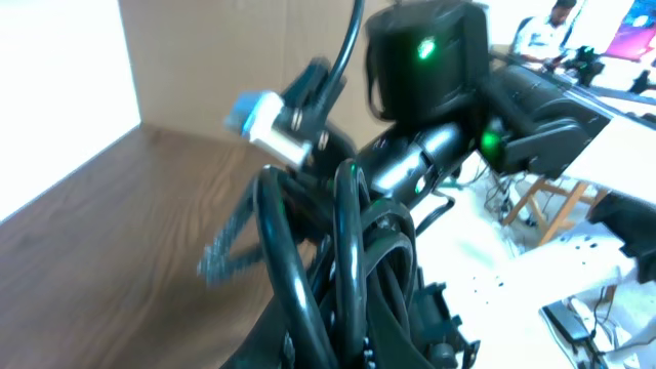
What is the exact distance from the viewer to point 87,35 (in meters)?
0.745

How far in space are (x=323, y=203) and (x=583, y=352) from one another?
6.679 ft

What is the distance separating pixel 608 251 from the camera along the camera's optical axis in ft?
1.138

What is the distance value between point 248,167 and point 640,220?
2.538 ft

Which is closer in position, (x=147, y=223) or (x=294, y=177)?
(x=294, y=177)

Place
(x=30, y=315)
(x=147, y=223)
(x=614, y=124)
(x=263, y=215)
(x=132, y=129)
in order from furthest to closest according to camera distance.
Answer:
(x=132, y=129), (x=147, y=223), (x=30, y=315), (x=614, y=124), (x=263, y=215)

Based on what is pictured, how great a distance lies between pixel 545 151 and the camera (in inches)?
8.56

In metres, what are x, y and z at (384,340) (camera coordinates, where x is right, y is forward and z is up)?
(0.011, 0.068, -0.032)

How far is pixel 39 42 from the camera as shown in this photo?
0.637 metres

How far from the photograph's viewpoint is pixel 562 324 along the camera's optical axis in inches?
64.77

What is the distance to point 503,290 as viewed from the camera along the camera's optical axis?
0.379 m

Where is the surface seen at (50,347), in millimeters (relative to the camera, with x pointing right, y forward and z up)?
(-391, 460, -228)

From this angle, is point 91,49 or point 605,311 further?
point 605,311

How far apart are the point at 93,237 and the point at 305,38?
63.0 cm

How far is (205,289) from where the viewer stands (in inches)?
22.50

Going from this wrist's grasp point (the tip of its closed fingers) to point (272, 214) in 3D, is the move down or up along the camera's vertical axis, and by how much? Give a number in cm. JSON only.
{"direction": "up", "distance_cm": 2.7}

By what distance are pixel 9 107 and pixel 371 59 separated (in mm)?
734

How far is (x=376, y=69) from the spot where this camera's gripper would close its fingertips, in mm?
156

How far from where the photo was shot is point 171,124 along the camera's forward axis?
980 mm

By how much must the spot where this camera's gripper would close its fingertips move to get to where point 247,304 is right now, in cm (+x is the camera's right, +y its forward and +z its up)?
(-13.9, 46.5, -16.9)

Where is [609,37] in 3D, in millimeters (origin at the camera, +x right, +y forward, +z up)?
(2119, 2501, 1120)

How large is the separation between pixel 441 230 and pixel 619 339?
1030 mm

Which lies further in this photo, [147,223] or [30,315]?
[147,223]

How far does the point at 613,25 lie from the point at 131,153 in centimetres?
327.2

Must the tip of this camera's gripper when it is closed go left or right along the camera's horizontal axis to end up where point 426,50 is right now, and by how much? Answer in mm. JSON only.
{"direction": "right", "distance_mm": 55}

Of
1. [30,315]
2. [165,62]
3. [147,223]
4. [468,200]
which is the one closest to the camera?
[30,315]

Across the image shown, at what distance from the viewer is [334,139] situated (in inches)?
7.83
